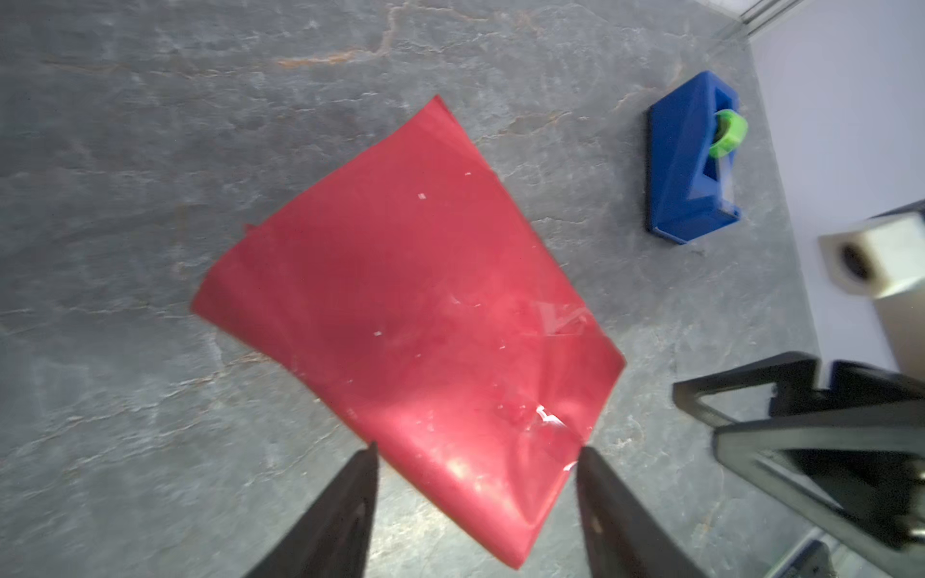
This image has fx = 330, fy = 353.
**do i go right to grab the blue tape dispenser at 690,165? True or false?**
true

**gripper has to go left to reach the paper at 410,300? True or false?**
true

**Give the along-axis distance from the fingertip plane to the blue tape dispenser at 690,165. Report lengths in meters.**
Still 0.283 meters.

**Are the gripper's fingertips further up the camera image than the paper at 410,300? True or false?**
False.

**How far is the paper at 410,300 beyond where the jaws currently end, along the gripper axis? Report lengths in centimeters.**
Roughly 8.0 centimeters.

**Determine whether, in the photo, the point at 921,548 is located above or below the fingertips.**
The point at 921,548 appears below the fingertips in the photo.

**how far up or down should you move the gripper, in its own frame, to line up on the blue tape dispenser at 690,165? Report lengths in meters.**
The gripper should go 0.040 meters up.

